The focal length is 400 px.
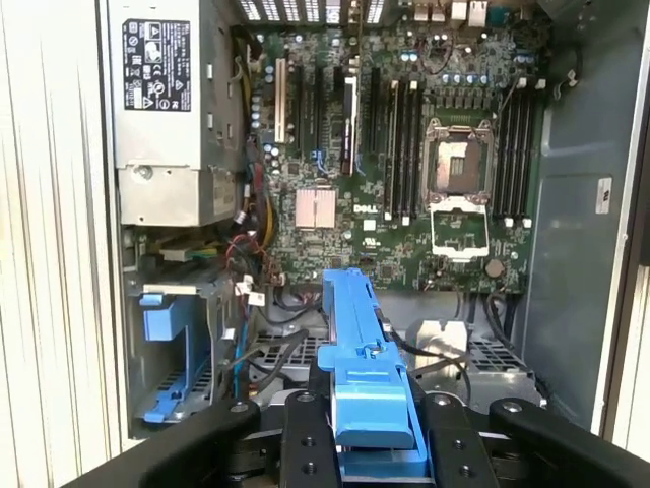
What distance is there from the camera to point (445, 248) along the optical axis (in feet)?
1.438

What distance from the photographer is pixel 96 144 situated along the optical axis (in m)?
0.310

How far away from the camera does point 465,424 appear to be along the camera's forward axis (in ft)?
0.320

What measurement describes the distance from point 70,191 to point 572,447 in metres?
0.562

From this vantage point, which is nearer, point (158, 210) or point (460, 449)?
point (460, 449)

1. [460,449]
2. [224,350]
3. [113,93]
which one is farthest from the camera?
[224,350]

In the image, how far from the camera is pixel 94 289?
0.327m

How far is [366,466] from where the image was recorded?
0.317 ft

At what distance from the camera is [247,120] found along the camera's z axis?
45.0cm

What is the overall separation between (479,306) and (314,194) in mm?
248

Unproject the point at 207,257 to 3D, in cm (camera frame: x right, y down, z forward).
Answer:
(-12.0, 0.8, 41.4)

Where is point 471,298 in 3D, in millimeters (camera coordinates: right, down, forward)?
(182, 60, 495)

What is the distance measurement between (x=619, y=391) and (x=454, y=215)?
0.228 m

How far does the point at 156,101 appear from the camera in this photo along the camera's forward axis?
1.005 ft

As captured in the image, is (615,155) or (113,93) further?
(615,155)

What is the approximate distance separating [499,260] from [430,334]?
14.6 centimetres

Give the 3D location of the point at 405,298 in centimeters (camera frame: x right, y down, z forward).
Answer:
(9.9, 5.9, 49.2)

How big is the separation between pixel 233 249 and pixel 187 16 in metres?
0.210

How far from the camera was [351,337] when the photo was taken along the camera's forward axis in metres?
0.149

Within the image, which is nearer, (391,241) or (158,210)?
(158,210)

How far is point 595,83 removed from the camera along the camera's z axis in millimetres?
366

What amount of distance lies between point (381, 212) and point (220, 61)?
22.9 centimetres

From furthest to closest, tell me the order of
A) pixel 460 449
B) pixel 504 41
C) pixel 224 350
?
1. pixel 504 41
2. pixel 224 350
3. pixel 460 449
